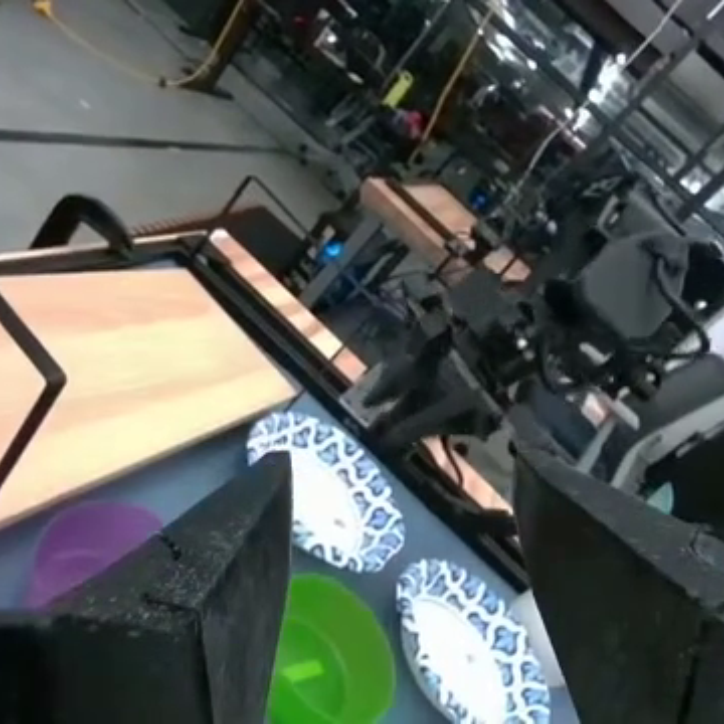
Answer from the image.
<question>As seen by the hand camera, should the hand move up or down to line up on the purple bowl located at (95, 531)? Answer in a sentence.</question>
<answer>In my own camera frame, to point at the purple bowl located at (95, 531) I have to go down.</answer>
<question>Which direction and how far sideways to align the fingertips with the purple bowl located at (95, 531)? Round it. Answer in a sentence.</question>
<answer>The sideways correction needed to align the end effector with the purple bowl located at (95, 531) is 7 inches to the left.</answer>
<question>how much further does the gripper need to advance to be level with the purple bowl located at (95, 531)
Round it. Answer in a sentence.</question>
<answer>Along the tool axis, the purple bowl located at (95, 531) sits beyond the tool tip by 11 inches.</answer>
